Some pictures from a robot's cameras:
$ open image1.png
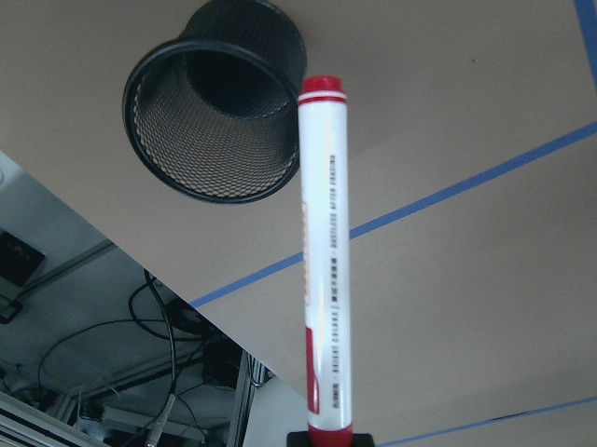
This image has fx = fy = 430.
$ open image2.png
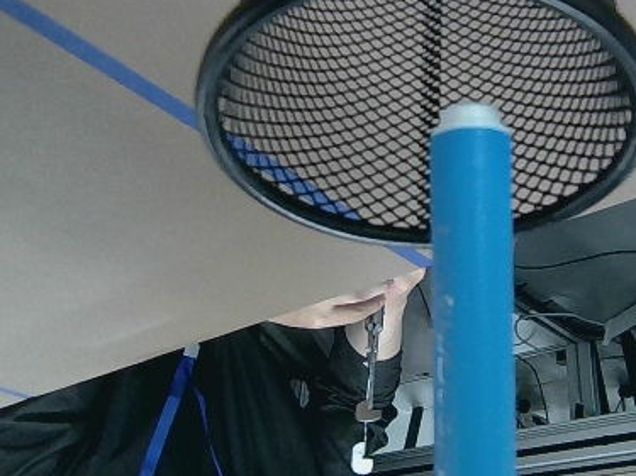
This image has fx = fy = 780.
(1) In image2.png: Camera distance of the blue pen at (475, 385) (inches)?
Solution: 4.9 inches
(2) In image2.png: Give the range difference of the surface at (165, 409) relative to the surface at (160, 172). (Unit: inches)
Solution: 24.8 inches
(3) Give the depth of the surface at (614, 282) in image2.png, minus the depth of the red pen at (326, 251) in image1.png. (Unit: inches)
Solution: 75.0 inches
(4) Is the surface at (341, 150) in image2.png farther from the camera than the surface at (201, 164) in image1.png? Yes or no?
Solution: no
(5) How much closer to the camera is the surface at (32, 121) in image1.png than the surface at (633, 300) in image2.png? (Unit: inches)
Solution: 70.4 inches
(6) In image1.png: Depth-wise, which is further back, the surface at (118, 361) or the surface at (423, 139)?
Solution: the surface at (118, 361)
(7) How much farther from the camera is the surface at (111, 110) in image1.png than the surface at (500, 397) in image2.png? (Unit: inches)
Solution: 7.7 inches
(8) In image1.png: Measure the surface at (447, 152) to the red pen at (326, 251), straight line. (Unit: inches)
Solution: 9.5 inches
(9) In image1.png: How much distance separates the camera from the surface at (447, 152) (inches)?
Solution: 13.0 inches
